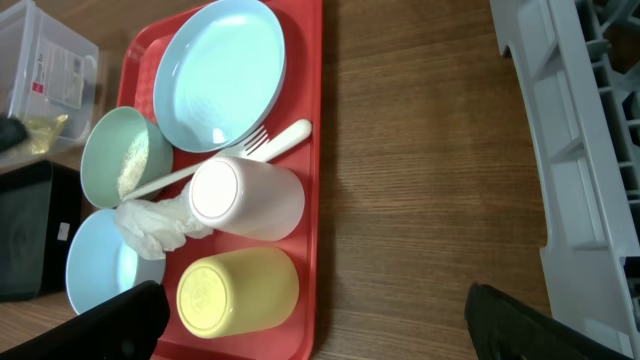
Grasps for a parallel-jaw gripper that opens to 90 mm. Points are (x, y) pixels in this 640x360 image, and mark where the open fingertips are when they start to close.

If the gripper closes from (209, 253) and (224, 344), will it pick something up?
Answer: Yes

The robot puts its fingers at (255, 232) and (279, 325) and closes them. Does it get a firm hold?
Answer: No

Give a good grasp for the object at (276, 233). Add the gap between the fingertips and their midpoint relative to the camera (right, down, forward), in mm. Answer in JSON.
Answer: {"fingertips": [[221, 240], [253, 349]], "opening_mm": 87, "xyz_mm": [-63, 89, 256]}

